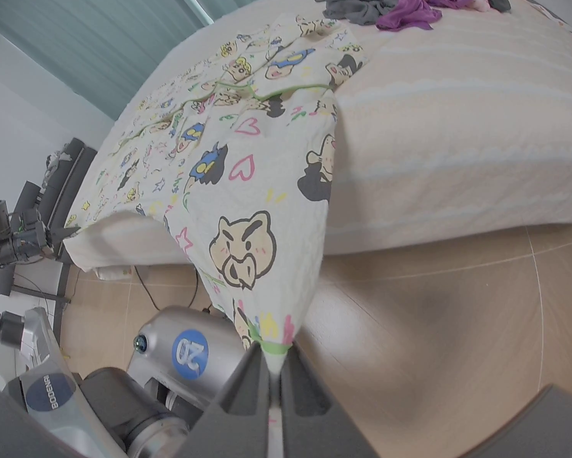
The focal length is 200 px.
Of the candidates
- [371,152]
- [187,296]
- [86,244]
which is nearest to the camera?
[371,152]

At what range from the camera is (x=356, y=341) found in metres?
0.439

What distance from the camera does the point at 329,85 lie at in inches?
6.09

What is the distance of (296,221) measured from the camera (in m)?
0.090

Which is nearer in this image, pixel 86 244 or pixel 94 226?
pixel 94 226

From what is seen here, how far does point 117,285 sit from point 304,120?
1257 mm

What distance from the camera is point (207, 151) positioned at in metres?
0.153

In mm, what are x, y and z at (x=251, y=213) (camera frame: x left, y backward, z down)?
(17, -98, -8)

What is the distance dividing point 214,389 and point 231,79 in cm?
49.2

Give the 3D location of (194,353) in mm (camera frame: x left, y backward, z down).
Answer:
(165, -302, 229)

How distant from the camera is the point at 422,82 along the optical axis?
0.460 ft

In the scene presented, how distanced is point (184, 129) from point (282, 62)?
0.143m

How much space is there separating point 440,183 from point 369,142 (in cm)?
8.6

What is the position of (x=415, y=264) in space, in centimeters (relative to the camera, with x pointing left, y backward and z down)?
(-33.7, -46.3, 8.9)

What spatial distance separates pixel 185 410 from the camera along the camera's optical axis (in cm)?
30.5

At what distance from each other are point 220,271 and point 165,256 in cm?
30.1

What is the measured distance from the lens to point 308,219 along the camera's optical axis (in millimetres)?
91

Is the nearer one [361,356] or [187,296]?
[361,356]

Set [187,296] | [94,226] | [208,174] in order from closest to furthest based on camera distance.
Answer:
[208,174] → [94,226] → [187,296]

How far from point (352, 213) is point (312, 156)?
0.122 metres

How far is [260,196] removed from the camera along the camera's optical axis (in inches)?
3.94

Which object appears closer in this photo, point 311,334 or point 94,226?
point 94,226

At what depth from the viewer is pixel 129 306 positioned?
755 millimetres
